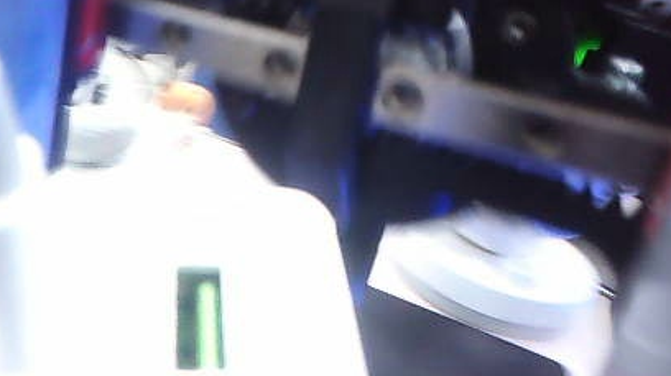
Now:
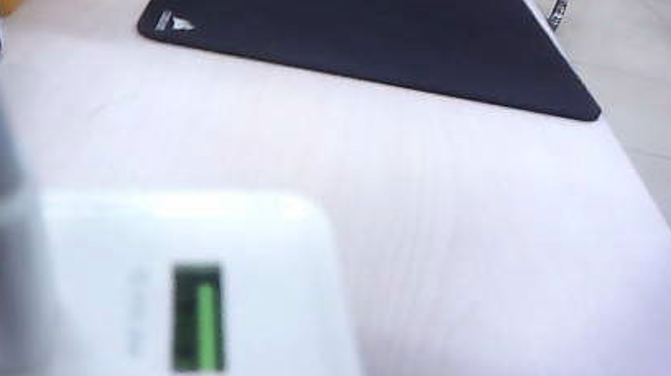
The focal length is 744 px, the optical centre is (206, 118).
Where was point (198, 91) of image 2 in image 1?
out of view
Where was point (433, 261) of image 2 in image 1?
out of view
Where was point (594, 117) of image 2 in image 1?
out of view
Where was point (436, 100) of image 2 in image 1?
out of view
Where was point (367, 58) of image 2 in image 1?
out of view
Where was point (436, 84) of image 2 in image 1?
out of view
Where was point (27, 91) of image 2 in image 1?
out of view
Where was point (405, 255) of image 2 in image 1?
out of view
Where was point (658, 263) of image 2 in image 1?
out of view
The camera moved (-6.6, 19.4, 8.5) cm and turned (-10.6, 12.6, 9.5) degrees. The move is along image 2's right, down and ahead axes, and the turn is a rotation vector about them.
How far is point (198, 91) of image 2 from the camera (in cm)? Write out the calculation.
In image 1: out of view, so can't triangulate
Depth by eye ≈ 38.3 cm
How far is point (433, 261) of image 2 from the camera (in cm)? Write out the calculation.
In image 1: out of view, so can't triangulate
Depth by eye ≈ 29.0 cm
